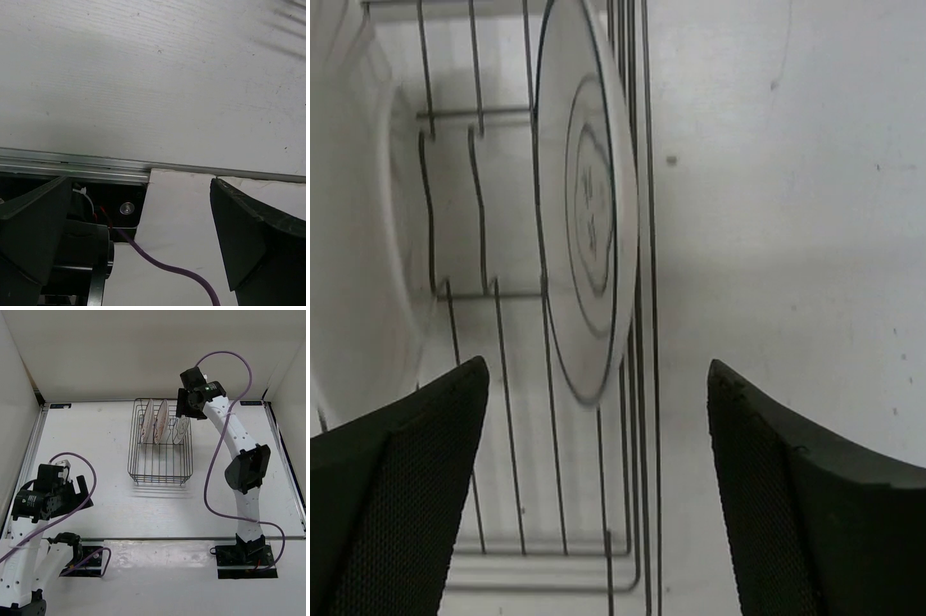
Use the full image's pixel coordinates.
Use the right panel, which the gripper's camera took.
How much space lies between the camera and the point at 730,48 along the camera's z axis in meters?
0.297

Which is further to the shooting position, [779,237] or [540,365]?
[540,365]

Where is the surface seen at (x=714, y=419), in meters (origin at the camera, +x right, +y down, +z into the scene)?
(0.026, 0.030, 0.136)

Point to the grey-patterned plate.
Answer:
[587, 231]

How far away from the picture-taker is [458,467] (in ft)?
0.396

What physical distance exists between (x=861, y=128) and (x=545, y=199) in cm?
19.8

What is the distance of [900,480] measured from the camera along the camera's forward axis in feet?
0.211

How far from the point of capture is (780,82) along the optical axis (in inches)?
11.79

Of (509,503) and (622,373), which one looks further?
(509,503)

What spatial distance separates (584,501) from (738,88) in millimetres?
301

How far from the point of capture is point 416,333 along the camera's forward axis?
7.96 inches

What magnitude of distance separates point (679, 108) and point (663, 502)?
0.272m

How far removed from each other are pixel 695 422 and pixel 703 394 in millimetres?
22

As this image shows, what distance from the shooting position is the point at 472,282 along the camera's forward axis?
33.7cm

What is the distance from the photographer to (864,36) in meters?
0.291

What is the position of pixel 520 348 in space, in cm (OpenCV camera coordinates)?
(-6.8, 2.8, 34.6)

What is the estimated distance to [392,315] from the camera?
0.603 ft

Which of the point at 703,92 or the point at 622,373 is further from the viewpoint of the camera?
the point at 622,373
